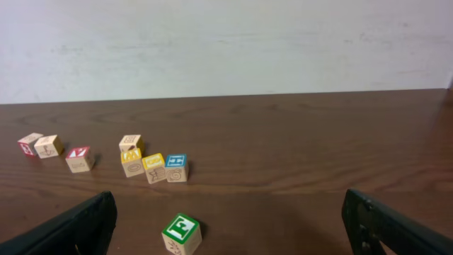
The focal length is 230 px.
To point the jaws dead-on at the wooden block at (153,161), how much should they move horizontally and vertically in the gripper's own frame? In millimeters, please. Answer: left by 107 mm, down by 118 mm
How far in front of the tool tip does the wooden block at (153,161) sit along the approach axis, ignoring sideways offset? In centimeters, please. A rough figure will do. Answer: 22 cm
